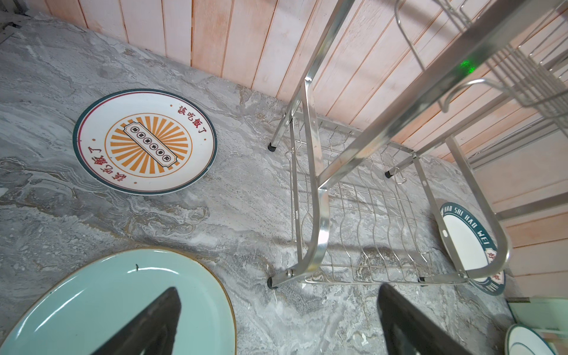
**Find the distance between the pale green plate at <99, 297> and the camera. [cm] Round it.**
21 cm

**Find the distance between the rack at <348, 195> and the camera. [cm] Round it.**
42 cm

**Find the distance between the lettered plate at <144, 137> and the camera. [cm] Round it.**
30 cm

**For alignment with the pale green plate at <99, 297>, would you move the gripper left or right?**
left

**Could you work out how far sideways the hand needs to shift to line up with the rack at <348, 195>? [cm] Round it.**
right by 15 cm

